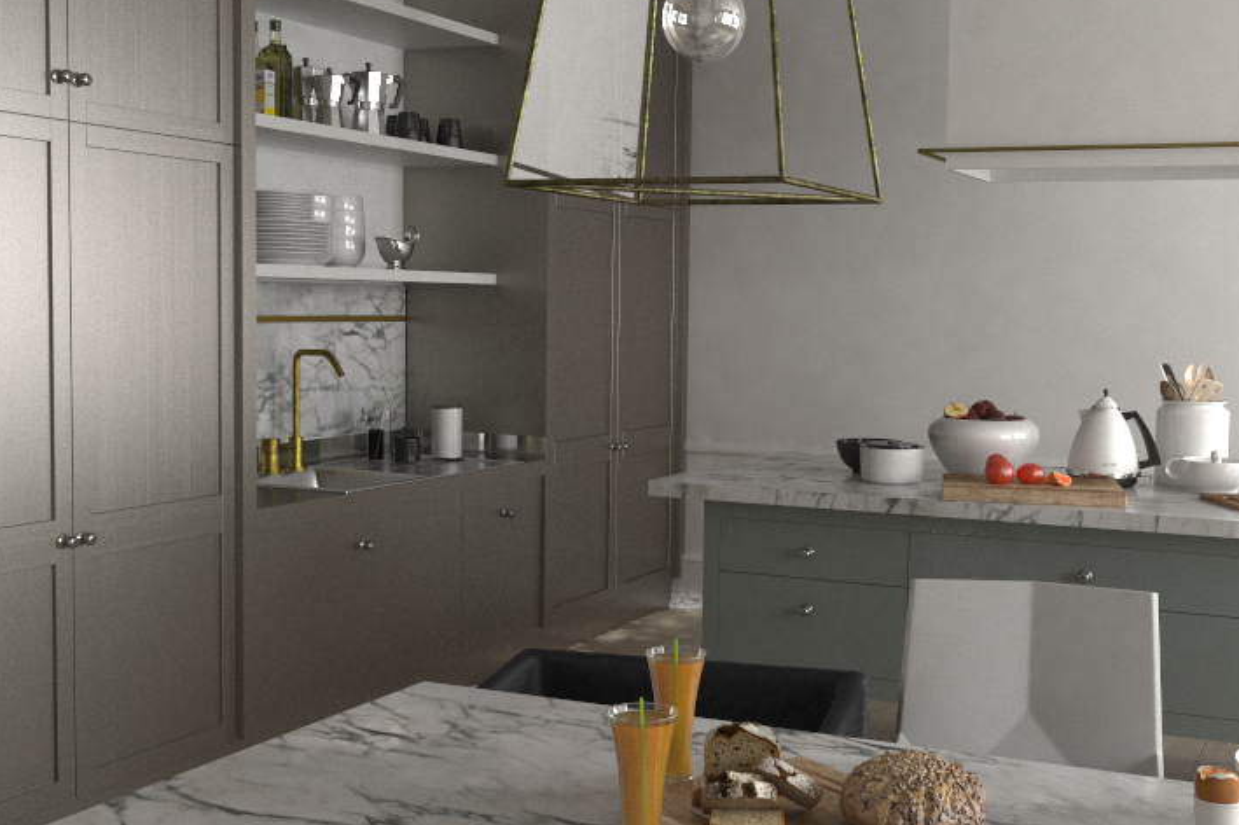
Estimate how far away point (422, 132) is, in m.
4.667
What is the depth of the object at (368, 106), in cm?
440.2
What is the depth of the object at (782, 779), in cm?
164.4
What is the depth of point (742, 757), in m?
1.678
